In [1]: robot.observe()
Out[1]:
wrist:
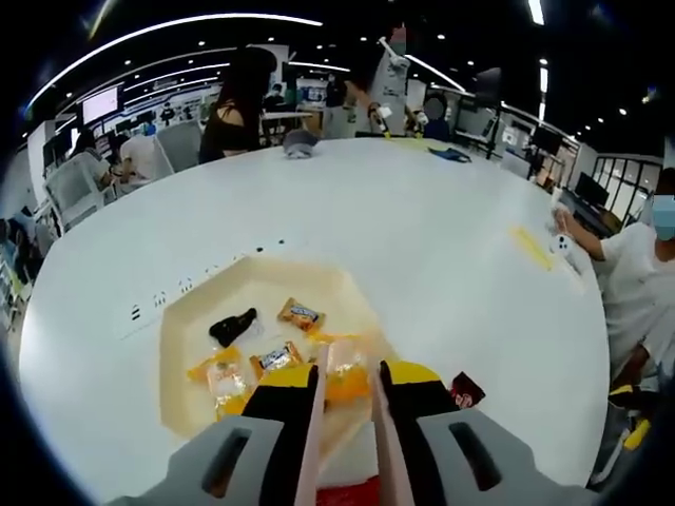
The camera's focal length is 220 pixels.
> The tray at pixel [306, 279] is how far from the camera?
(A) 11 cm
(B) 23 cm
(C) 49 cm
(B)
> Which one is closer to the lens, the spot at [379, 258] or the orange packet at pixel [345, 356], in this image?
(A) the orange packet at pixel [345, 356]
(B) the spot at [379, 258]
(A)
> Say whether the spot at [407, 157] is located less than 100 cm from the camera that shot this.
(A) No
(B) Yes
(B)
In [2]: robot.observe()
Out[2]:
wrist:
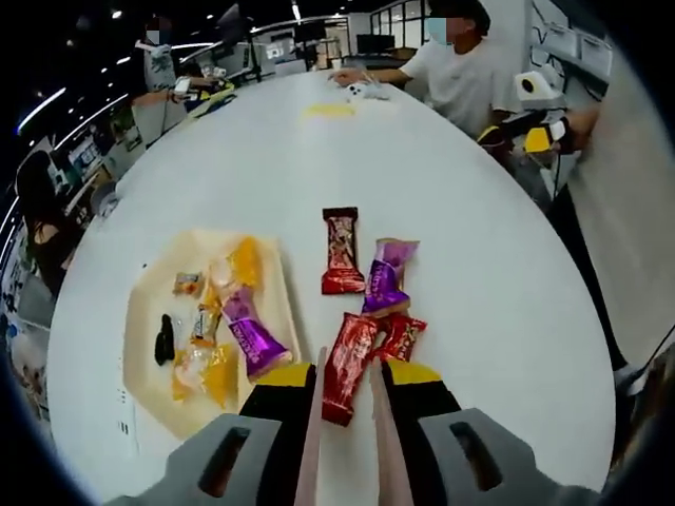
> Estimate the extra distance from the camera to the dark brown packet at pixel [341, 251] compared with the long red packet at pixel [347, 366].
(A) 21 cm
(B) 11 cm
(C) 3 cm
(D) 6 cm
(D)
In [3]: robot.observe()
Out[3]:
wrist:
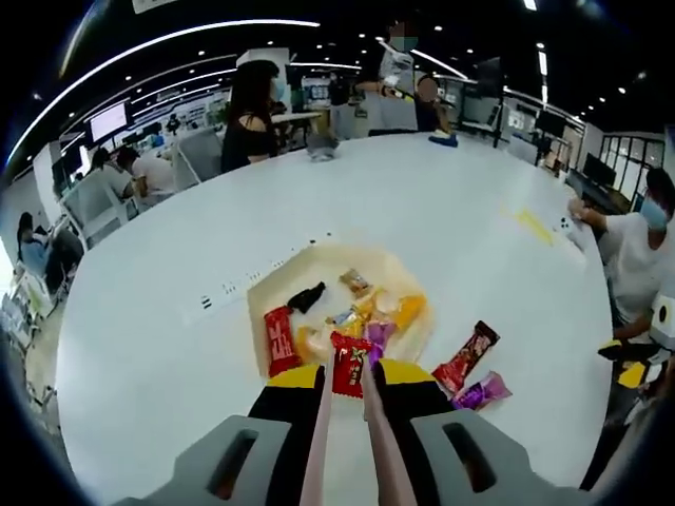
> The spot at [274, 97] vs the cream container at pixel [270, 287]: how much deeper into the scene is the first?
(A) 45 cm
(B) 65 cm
(A)
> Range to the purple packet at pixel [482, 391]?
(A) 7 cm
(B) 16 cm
(B)
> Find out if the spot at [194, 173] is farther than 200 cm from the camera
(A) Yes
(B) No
(B)
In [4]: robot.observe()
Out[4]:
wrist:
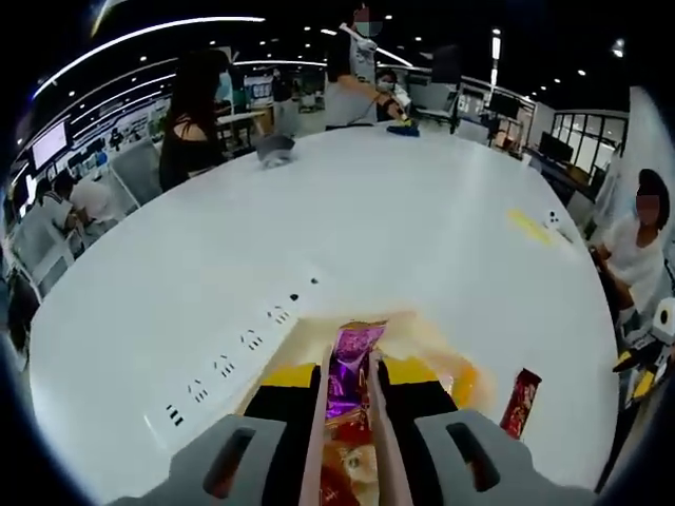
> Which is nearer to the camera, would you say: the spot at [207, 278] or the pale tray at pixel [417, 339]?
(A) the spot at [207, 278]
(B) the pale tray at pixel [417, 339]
(B)
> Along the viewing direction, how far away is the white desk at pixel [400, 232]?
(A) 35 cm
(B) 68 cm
(A)
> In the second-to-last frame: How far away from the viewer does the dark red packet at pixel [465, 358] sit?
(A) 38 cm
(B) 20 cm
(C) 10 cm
(B)
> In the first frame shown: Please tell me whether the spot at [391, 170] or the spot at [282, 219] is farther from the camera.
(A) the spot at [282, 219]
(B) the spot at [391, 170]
(B)
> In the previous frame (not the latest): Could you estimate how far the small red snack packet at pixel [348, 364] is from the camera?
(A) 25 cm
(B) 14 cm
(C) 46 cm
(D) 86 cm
(B)
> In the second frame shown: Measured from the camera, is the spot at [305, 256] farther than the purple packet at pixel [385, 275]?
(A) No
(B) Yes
(B)
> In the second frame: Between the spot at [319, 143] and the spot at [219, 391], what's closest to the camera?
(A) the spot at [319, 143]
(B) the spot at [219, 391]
(B)
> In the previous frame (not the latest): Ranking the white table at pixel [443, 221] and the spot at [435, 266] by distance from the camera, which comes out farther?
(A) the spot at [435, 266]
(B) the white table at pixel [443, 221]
(B)
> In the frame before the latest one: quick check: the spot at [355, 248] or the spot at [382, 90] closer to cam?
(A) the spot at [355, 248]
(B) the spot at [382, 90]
(A)
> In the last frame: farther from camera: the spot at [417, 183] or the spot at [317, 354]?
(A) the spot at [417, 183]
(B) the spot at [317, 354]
(A)
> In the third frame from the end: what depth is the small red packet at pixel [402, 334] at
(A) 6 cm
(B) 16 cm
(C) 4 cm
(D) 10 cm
(B)
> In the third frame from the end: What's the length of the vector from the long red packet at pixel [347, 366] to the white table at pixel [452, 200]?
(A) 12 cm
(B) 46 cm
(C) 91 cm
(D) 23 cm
(D)
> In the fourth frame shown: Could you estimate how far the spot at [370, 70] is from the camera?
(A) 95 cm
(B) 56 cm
(A)
